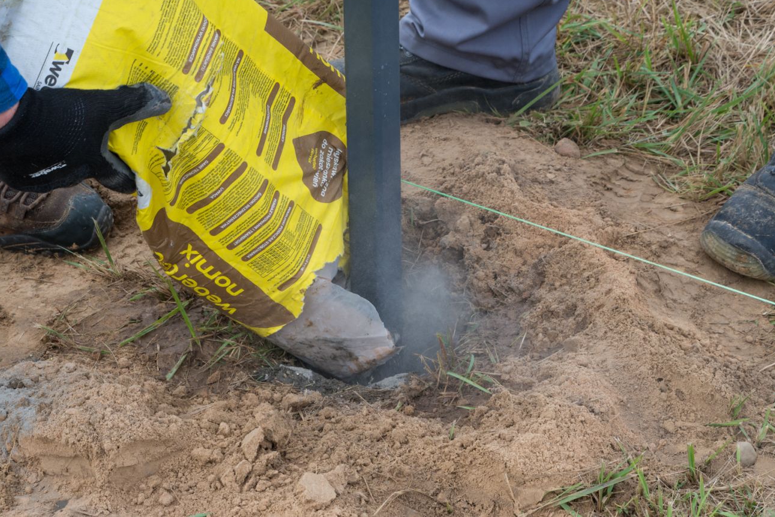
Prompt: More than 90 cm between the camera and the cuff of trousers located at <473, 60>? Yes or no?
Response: yes

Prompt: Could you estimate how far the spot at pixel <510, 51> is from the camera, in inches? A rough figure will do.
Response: 60 in

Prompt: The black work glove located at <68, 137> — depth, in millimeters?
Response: 1034 mm

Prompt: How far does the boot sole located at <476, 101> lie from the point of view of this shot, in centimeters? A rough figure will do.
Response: 159 cm

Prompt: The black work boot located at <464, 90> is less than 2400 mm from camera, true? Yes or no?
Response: yes

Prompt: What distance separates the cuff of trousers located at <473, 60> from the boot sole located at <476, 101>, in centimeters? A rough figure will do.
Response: 6 cm

